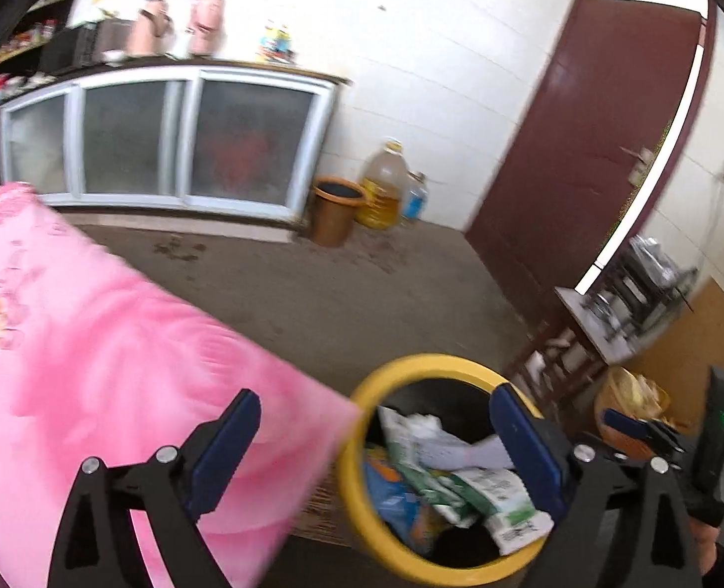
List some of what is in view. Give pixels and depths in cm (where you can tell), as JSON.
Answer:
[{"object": "pink cloth", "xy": [102, 357]}, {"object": "dark red door", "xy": [585, 133], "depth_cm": 105.9}]

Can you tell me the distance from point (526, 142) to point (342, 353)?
163.7cm

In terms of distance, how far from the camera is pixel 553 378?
3.742 feet

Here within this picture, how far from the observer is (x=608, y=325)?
0.790m

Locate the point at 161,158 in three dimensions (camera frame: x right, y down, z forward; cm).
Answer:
(-79.5, -54.1, 93.2)

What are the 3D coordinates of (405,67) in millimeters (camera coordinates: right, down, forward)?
(216, -1234, 1315)

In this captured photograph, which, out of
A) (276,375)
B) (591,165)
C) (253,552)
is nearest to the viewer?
(253,552)

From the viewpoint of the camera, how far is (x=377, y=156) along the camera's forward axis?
156.0 cm

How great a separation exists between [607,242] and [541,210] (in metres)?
0.473

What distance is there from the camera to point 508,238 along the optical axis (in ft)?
5.382

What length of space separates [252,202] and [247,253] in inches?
8.57

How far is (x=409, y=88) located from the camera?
1.403 meters

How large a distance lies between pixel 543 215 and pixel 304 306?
1.282 m

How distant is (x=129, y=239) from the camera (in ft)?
3.371

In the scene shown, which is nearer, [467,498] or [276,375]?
[276,375]

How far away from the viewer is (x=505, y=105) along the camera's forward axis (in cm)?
149.7

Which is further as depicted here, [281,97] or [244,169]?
[244,169]

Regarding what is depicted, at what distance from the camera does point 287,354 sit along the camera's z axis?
89.7 centimetres
